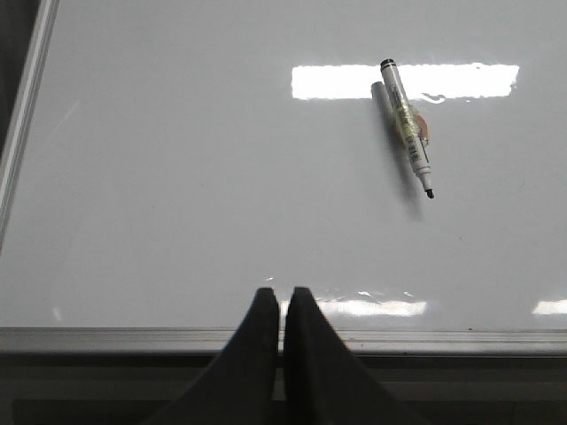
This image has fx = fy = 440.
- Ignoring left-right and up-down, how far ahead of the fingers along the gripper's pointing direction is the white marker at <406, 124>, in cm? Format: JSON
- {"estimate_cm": 28.3}
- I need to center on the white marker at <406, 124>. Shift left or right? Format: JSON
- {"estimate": "right"}
